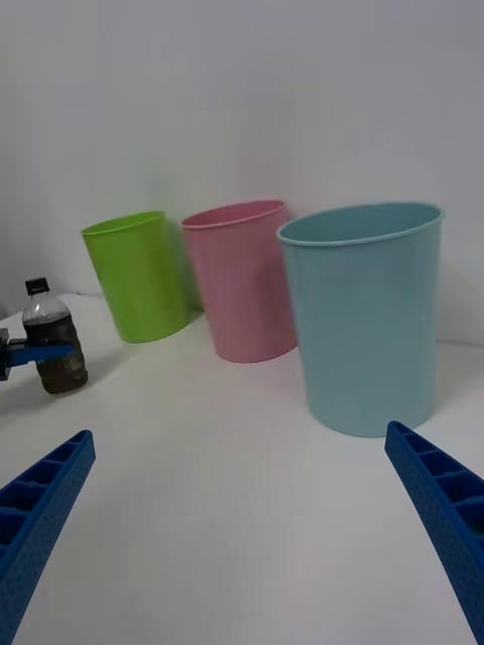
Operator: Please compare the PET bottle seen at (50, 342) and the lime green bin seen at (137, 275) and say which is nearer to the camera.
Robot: PET bottle
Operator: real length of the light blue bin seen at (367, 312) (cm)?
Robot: 26.1
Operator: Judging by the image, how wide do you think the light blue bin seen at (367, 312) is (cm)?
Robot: 13.3
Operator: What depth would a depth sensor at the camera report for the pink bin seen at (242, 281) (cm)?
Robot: 53.3
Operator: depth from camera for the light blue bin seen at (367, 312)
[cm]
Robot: 34.9
